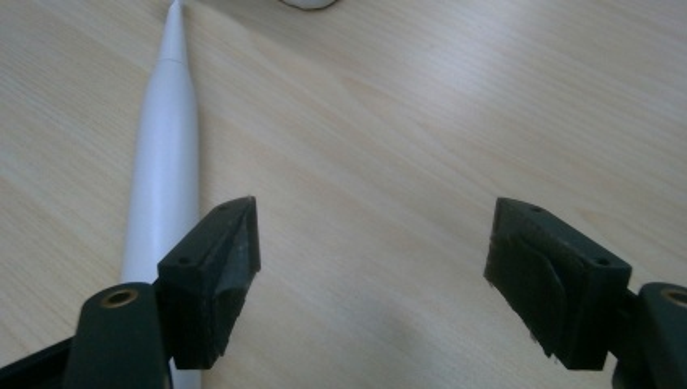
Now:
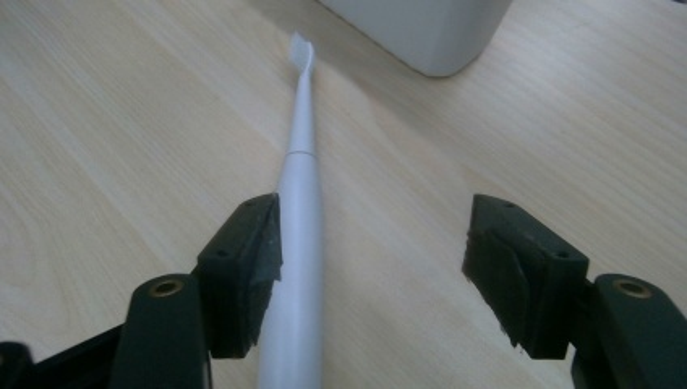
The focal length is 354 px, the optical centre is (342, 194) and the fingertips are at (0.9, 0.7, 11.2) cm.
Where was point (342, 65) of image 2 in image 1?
[219, 4]
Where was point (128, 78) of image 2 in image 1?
out of view
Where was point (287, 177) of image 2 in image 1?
[154, 85]
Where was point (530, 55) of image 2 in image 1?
out of view
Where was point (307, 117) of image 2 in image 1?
[176, 32]
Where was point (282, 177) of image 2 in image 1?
[149, 85]
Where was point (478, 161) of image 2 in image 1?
[358, 72]
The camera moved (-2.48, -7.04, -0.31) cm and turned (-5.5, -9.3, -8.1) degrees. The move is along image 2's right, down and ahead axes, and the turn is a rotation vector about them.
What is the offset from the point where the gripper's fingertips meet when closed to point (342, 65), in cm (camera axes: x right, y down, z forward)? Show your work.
Same point in image 1: (219, 4)
Lens distortion: small
Corrected for the turn = (219, 4) rotated by (5.5, 9.3, 8.1) degrees = (306, -46)
Parallax in y = -46 - 65 = -111 px
Pixels from centre = -46 - 194 = -240 px
Depth = (focal length · move down - pixels from centre · move ahead) / parallax = (354 · (-7.04) - (-240) · (-0.31)) / (-111) = (-2492.16 - 74.4) / (-111) = -2566.56 / (-111) = 23.1 cm
Right of the camera = (x - centre x) · depth / focal length = (342 - 342) · 23.1 / 354 = 0.0 cm
Down from the camera = (y - centre y) · depth / focal length = (65 - 194) · 23.1 / 354 = -8.4 cm
From the fingertips = (right, down, depth) - fingertips = (0.0, -8.4, 23.1) - (0.9, 0.7, 11.2) = (-0.9, -9.1, 11.9) cm
Between the fingers? no
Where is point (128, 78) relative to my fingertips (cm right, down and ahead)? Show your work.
Same point in image 1: out of view, so can't triangulate
Depth ≈ 21.5 cm
Right of the camera ≈ -13.2 cm
Down from the camera ≈ -7.1 cm
From the fingertips = (right, down, depth) - fingertips = (-13.2, -7.1, 21.5) - (0.9, 0.7, 11.2) = (-14.1, -7.8, 10.3) cm
Between the fingers? no
